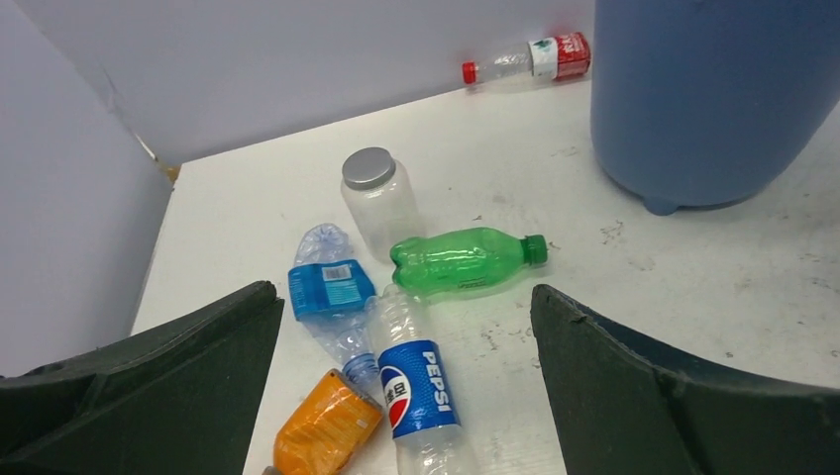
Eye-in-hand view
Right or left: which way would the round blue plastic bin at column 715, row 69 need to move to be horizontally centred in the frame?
left
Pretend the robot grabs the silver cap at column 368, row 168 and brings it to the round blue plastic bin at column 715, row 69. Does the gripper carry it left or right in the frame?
right
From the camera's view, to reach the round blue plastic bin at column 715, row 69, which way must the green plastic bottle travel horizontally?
right
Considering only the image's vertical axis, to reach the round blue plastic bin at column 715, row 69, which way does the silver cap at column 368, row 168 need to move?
up
